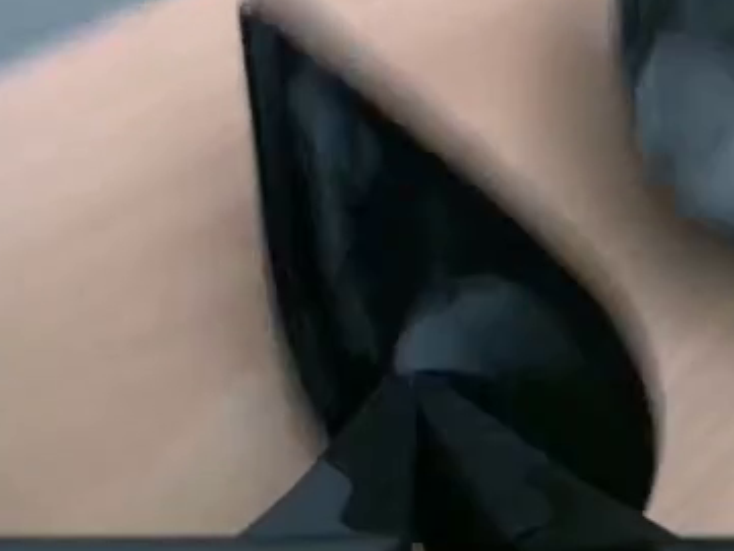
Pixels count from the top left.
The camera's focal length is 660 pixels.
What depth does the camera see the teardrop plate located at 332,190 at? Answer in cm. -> 11.8 cm
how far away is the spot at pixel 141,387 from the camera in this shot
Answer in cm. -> 11.5 cm
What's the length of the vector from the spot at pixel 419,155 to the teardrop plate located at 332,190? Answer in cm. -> 1.8 cm
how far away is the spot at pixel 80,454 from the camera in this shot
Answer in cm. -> 10.8 cm
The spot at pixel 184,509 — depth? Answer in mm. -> 109 mm
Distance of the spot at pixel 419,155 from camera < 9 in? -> yep
